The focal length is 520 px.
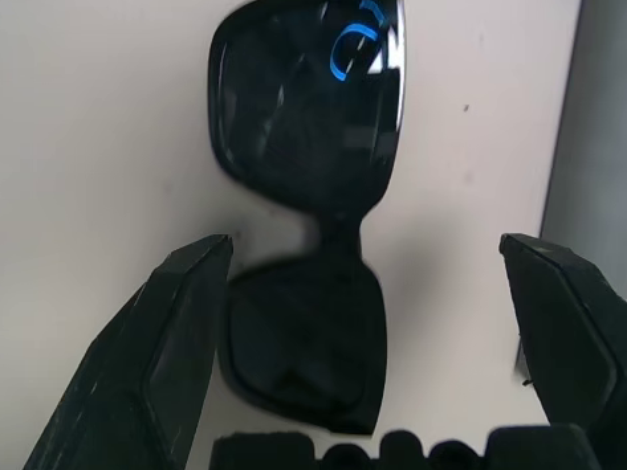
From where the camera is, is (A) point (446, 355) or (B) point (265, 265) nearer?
(B) point (265, 265)

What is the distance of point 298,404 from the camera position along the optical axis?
0.18 m

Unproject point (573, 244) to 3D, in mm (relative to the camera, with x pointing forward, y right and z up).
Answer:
(190, 95, -3)

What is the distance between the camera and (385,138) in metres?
0.15

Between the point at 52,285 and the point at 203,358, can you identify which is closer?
the point at 203,358

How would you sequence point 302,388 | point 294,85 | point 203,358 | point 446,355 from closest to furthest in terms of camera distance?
point 203,358
point 294,85
point 302,388
point 446,355

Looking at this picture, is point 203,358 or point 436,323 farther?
point 436,323

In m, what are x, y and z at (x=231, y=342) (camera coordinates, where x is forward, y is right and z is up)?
(0.173, -0.027, -0.035)

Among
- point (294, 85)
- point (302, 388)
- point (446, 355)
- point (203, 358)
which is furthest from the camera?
point (446, 355)

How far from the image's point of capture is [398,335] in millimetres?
206

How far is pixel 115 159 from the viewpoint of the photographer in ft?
0.49

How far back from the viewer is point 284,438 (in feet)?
0.22

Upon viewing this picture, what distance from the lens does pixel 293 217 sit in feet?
0.57

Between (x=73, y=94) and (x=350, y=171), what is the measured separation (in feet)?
0.26

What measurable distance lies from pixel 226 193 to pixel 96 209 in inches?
1.52

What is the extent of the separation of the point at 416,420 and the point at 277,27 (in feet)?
0.56

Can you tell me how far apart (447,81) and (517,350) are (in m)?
0.12

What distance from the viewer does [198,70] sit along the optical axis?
148 millimetres

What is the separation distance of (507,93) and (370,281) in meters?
0.08

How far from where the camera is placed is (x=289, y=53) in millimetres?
143

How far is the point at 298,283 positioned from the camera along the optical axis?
16.7 cm

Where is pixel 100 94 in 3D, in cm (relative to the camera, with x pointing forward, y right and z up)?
(14.3, -5.9, 3.9)

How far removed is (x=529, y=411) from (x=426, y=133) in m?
0.15
